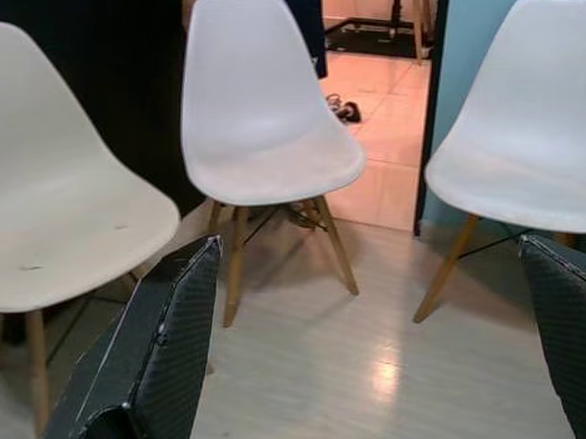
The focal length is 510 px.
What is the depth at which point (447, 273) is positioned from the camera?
3.741 feet

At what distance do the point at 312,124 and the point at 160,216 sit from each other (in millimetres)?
492

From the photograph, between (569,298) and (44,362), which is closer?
(569,298)

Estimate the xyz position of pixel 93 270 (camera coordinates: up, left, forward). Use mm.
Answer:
(-83, 326, 867)

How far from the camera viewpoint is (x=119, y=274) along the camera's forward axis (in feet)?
2.854

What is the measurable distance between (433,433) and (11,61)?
1.057 metres

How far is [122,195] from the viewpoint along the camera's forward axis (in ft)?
3.323

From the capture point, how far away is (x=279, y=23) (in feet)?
4.117

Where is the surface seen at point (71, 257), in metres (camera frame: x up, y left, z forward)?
(-0.062, 0.373, 0.898)

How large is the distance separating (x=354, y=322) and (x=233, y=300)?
11.51 inches

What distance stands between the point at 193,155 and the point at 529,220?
2.308 feet

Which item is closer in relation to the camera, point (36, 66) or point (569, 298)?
point (569, 298)

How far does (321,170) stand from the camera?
3.573ft

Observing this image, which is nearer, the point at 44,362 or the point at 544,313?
the point at 544,313

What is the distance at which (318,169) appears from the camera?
1.096 metres

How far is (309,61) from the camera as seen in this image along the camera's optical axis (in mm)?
1277

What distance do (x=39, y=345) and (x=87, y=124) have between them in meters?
0.443

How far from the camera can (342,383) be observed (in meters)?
1.085

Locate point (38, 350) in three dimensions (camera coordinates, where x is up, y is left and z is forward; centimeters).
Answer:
(-22.7, 44.3, 93.8)

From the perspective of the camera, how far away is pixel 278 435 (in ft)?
3.273

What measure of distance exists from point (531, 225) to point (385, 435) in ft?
1.572
